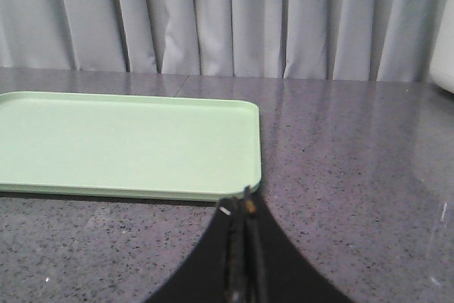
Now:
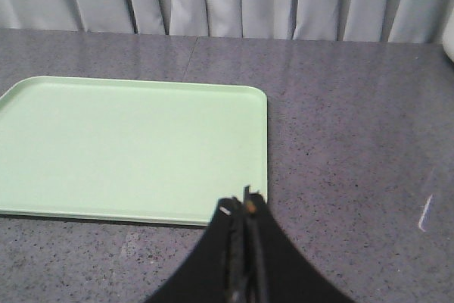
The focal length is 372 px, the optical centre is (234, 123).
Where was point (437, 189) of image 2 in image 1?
[449, 177]
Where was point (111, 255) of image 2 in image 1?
[75, 226]
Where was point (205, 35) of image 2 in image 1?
[197, 73]
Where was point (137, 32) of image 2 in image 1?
[129, 71]
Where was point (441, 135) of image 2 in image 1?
[444, 140]
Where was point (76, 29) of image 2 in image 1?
[68, 67]
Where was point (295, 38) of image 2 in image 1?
[286, 76]
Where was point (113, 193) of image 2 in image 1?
[86, 174]
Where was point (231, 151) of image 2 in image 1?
[221, 146]
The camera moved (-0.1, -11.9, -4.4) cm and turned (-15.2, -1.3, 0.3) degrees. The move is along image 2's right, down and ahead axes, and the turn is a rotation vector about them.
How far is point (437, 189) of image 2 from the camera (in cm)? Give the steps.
Match in image 1: (449, 177)
Lens distortion: small
Without the rotation = (449, 177) rotated by (15.2, 1.3, -0.3) degrees = (460, 77)
Shift in y = 77 - 189 = -112 px
Pixels from centre = 77 - 123 = -46 px
Depth = (focal length * move down - pixels from centre * move ahead) / shift = (372 * (-11.9) - (-46) * (-4.4)) / (-112) = (-4426.8 - 202.4) / (-112) = -4629.2 / (-112) = 41.3 cm
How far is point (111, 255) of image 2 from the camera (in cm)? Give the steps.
Match in image 1: (75, 226)
Lens distortion: small
Without the rotation = (75, 226) rotated by (15.2, 1.3, -0.3) degrees = (91, 125)
Shift in y = 125 - 255 = -130 px
Pixels from centre = 125 - 123 = 2 px
Depth = (focal length * move down - pixels from centre * move ahead) / shift = (372 * (-11.9) - 2 * (-4.4)) / (-130) = (-4426.8 - (-8.8)) / (-130) = -4418 / (-130) = 34.0 cm
